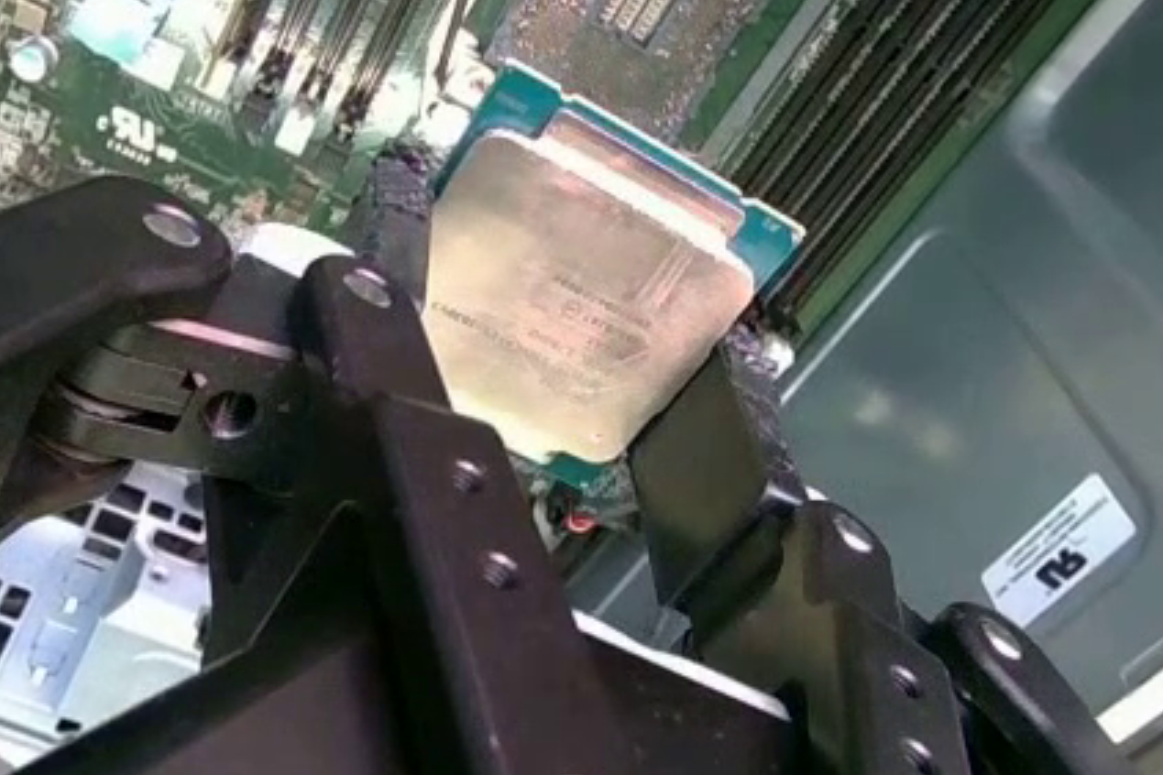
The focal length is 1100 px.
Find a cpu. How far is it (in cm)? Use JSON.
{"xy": [562, 281], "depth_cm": 14.2}
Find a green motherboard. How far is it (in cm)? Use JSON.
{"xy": [147, 92], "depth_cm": 26.5}
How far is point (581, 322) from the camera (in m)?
0.145
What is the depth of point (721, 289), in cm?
14.2
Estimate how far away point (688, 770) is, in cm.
8.1
